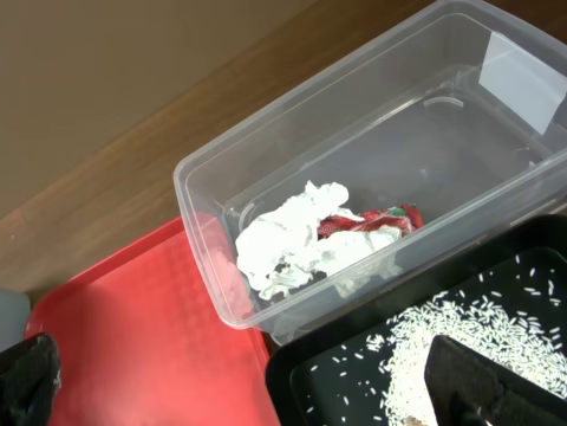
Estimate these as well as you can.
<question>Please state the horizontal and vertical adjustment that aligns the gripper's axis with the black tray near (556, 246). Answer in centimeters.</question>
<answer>right: 25.3, then down: 8.1</answer>
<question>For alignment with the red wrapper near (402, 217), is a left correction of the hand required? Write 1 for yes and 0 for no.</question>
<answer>0</answer>
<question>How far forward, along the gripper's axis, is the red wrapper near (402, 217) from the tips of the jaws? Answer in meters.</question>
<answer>0.243</answer>
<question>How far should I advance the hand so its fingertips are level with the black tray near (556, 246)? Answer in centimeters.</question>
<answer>19.7</answer>
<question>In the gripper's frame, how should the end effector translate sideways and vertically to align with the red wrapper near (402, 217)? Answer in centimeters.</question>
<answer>right: 14.4, then down: 7.7</answer>
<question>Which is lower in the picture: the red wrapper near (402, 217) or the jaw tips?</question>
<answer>the jaw tips</answer>
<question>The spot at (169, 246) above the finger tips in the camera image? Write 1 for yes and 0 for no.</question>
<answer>1</answer>
